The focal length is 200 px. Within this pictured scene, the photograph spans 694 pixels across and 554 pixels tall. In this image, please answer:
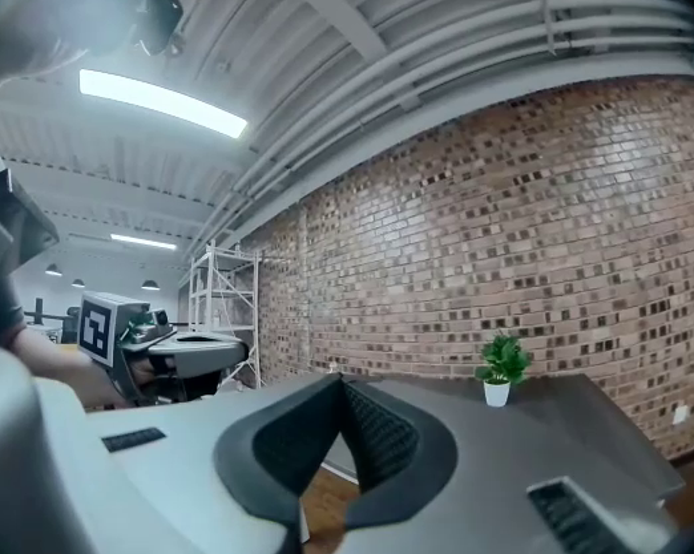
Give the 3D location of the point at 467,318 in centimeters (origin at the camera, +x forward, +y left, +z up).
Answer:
(96.7, -63.7, -22.0)

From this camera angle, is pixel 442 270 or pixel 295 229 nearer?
pixel 442 270

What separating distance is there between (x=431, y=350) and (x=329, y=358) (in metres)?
0.804

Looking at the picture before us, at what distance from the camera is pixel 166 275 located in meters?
3.633

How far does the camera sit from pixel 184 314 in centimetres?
352.8

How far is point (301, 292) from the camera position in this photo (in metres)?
1.811

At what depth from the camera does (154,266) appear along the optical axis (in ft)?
11.187

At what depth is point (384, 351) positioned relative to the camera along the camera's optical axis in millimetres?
1244

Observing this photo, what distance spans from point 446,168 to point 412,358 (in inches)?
46.72

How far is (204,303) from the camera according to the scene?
2569 millimetres

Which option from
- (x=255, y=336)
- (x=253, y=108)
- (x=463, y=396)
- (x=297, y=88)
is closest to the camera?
(x=463, y=396)

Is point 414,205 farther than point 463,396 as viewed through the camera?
Yes

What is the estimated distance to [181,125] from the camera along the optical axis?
48.78 inches

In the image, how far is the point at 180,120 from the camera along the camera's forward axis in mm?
1213

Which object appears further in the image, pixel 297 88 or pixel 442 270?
pixel 297 88

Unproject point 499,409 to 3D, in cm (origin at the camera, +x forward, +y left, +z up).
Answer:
(56.4, -56.5, -49.3)

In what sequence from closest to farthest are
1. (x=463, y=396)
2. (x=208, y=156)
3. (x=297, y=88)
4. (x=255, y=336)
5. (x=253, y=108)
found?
1. (x=463, y=396)
2. (x=297, y=88)
3. (x=253, y=108)
4. (x=208, y=156)
5. (x=255, y=336)

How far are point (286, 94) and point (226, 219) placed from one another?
1.918 m

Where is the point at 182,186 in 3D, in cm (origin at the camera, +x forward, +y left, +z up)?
(222.0, 234.5, 129.1)

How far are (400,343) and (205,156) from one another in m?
2.348

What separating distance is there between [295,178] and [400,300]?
177.8 centimetres

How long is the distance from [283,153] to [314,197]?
53.0cm

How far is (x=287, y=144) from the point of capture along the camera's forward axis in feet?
5.354
